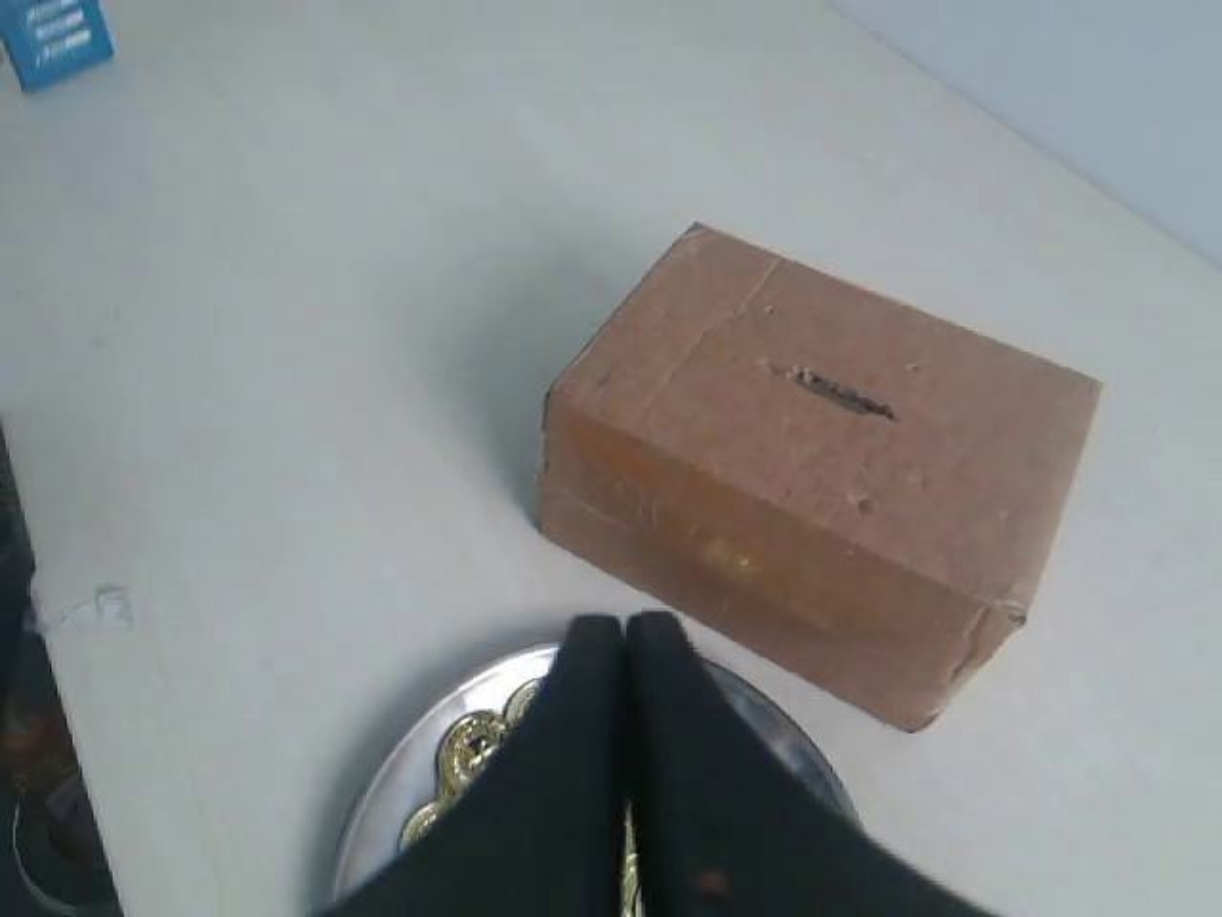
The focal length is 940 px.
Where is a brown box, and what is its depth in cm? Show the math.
Location: (812, 463)
Endpoints: (558, 381), (1042, 570)
Span in the image = sqrt((1042 - 558)^2 + (570 - 381)^2) = 520 px
Physical span ≈ 19.5 cm
Depth = focal length * physical span / span in the image = 940 * 19.5 / 520 = 35.2 cm
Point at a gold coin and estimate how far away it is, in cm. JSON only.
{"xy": [472, 740], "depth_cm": 38.8}
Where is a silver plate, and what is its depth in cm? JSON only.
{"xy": [405, 782], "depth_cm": 37.6}
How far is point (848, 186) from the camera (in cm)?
66.3
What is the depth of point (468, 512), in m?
0.466
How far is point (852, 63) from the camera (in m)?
0.767
